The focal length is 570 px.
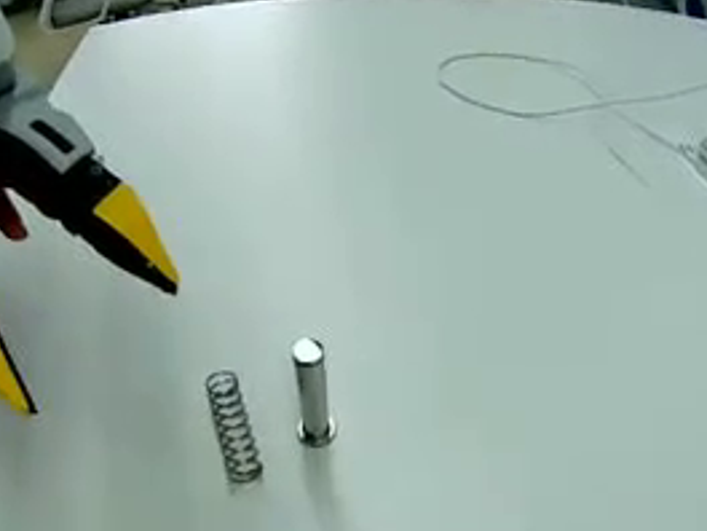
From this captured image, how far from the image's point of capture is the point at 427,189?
0.386m

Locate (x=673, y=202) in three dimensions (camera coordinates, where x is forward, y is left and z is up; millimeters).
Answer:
(389, -247, 53)

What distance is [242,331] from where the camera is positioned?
290 mm

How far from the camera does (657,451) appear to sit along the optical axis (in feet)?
0.763

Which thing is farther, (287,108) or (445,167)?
(287,108)

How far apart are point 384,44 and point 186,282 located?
0.401 m

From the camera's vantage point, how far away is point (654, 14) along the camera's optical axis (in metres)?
0.840

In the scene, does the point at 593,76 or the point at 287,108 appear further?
the point at 593,76

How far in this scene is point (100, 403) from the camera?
254mm

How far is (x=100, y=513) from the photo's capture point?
0.695 feet

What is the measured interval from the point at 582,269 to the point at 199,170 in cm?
27.5

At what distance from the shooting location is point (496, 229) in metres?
0.355

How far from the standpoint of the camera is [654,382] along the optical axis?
264 mm

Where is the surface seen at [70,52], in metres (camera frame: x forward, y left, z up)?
(2.691, 1.572, 1.182)

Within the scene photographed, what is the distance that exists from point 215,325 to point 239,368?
0.032 m

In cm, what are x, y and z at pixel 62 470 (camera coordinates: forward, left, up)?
(22.6, 13.7, -9.2)

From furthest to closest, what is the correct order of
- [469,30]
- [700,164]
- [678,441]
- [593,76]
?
[469,30]
[593,76]
[700,164]
[678,441]

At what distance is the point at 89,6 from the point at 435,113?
7.222 feet

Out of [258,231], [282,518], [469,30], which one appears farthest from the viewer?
[469,30]

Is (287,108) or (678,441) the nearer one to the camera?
(678,441)

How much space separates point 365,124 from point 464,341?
0.234 meters

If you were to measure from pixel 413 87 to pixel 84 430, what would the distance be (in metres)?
0.407

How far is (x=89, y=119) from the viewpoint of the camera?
475 millimetres
